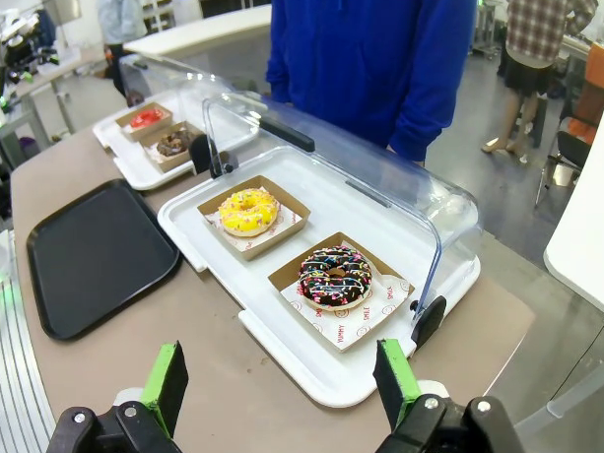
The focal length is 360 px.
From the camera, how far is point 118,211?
2.058ft

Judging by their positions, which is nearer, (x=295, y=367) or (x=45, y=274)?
(x=295, y=367)

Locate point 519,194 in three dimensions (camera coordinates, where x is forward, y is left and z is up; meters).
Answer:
(2.012, -1.415, 0.217)

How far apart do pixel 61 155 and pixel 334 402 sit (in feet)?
3.145

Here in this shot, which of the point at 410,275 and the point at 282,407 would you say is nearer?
the point at 282,407

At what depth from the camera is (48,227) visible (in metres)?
0.613

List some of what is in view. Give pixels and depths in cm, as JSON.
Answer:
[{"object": "yellow donut", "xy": [247, 211], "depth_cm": 55.0}, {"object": "sprinkled chocolate donut", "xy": [334, 274], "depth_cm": 44.1}]

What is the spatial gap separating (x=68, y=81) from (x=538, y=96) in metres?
5.085

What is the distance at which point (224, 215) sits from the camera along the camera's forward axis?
54.6cm

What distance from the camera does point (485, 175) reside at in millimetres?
2174

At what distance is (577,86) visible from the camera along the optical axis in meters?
1.841

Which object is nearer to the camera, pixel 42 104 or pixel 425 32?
pixel 425 32

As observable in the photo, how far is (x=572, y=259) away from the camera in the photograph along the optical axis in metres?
0.480

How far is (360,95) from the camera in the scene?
695mm

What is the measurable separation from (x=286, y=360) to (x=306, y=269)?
0.122m

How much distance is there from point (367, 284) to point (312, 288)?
68mm

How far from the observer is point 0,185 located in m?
2.014

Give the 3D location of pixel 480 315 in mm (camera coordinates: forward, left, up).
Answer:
(426, -239, -118)
